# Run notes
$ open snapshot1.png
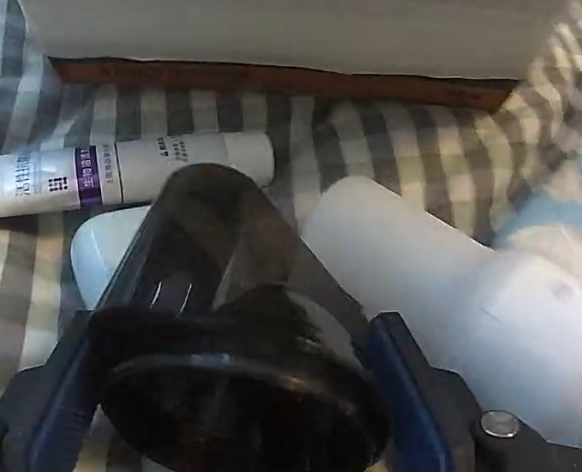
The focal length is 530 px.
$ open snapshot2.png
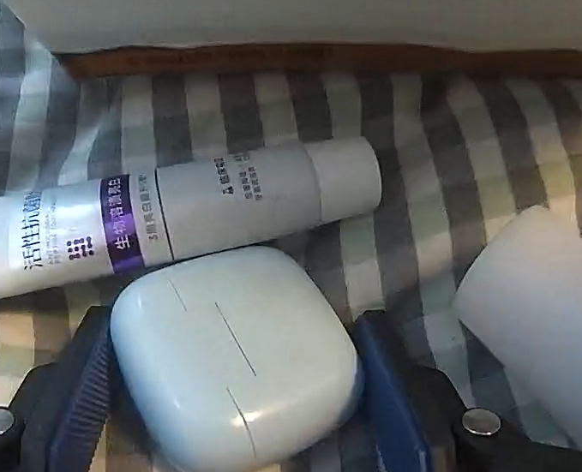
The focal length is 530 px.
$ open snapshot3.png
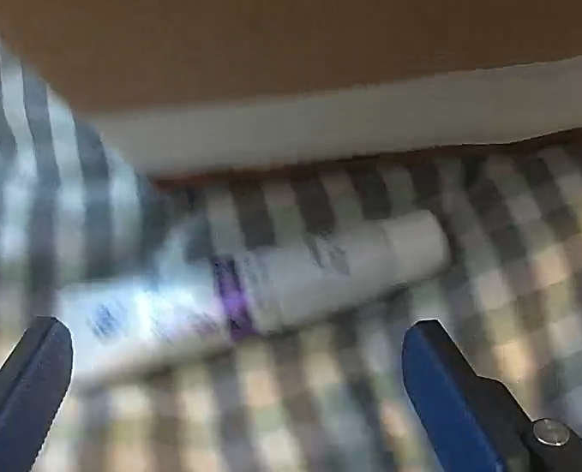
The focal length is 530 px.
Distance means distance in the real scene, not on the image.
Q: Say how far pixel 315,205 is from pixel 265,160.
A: about 24 mm
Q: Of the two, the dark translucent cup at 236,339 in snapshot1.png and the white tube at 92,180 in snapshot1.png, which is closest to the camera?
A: the dark translucent cup
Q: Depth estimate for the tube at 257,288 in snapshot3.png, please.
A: about 149 mm
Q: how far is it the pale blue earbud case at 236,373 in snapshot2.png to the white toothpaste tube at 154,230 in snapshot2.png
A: about 37 mm
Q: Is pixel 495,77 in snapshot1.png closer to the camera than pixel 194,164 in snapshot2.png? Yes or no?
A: no
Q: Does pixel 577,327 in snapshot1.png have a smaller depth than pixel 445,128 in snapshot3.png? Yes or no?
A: yes
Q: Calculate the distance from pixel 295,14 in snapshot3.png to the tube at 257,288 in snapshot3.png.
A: about 82 mm
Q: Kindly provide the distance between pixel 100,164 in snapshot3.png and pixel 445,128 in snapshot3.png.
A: about 116 mm
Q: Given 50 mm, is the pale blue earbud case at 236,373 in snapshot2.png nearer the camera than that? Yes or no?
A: no
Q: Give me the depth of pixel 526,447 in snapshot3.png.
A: about 74 mm
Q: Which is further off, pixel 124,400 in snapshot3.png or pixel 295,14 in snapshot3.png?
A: pixel 124,400 in snapshot3.png
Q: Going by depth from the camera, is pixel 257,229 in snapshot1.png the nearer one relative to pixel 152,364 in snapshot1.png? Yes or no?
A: no
